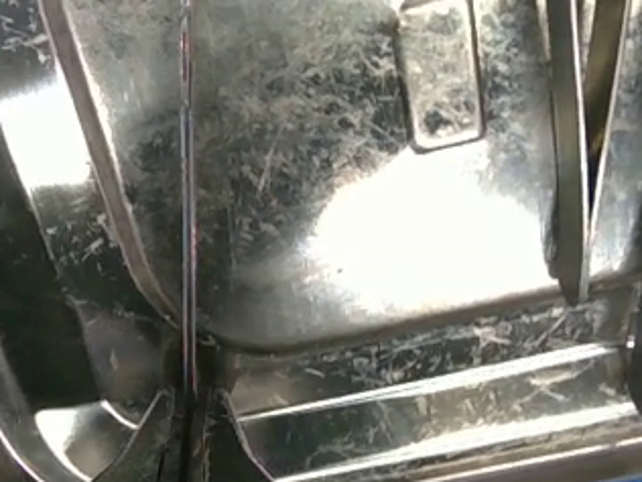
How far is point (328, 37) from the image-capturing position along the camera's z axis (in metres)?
0.122

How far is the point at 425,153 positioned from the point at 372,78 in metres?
0.015

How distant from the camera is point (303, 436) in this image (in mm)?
149

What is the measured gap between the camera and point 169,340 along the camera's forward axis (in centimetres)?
13.9

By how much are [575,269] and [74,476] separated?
10.0 cm

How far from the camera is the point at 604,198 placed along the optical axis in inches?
5.43

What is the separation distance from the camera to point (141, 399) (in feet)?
0.475

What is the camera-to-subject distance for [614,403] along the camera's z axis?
15.6 centimetres

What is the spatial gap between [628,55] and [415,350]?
0.060 meters

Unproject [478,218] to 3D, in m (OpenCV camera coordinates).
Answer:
(0.026, -0.004, 0.137)

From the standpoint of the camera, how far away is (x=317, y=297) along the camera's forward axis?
14.0 centimetres

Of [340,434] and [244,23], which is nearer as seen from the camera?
[244,23]

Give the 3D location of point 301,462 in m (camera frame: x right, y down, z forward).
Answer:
(-0.004, 0.042, 0.151)

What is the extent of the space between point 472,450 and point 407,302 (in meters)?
0.035

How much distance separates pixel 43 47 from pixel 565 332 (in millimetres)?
102

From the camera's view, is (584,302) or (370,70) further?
(584,302)

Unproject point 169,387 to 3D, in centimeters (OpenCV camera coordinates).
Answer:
(-2.7, 2.6, 14.0)

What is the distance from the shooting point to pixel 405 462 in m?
0.154

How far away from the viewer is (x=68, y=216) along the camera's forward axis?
12.8 cm

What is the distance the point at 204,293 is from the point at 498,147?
0.055 meters

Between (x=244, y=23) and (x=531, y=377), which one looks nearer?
(x=244, y=23)
